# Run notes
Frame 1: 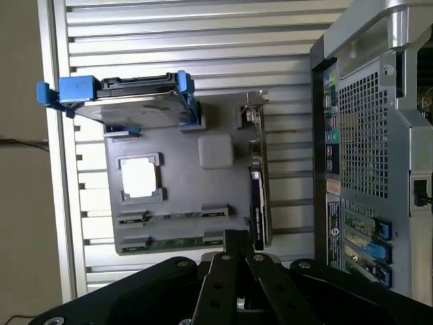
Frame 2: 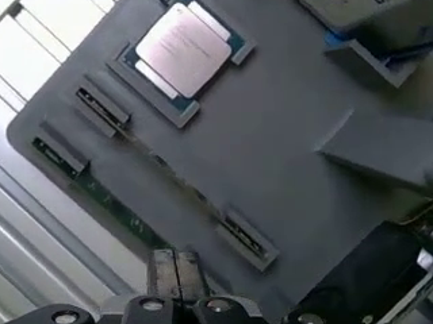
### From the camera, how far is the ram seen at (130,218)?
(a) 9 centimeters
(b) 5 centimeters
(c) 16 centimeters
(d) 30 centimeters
d

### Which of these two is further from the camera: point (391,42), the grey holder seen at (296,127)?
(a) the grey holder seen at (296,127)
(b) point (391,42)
a

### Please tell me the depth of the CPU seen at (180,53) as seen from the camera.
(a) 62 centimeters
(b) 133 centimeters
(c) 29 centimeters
c

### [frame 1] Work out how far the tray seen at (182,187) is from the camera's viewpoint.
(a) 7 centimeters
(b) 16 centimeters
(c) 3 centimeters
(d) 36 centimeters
d

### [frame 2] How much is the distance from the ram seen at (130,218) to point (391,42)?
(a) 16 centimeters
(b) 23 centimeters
a

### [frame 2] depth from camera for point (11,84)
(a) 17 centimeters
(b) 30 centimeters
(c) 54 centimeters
b

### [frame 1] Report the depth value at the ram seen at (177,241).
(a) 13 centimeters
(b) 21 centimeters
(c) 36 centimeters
c

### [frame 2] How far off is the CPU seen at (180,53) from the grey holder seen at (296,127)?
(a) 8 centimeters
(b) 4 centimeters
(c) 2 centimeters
a

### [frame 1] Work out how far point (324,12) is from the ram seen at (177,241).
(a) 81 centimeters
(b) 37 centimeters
b

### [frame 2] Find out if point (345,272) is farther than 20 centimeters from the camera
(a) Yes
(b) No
a

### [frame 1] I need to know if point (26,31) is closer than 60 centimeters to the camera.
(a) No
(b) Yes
a

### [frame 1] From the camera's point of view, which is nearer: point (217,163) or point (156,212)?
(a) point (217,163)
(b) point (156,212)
a

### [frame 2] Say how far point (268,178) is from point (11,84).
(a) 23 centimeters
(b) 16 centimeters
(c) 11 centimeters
b

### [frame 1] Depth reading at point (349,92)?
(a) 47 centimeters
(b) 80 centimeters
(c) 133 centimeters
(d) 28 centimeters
d

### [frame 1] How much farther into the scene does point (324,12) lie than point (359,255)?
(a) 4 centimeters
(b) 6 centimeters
b

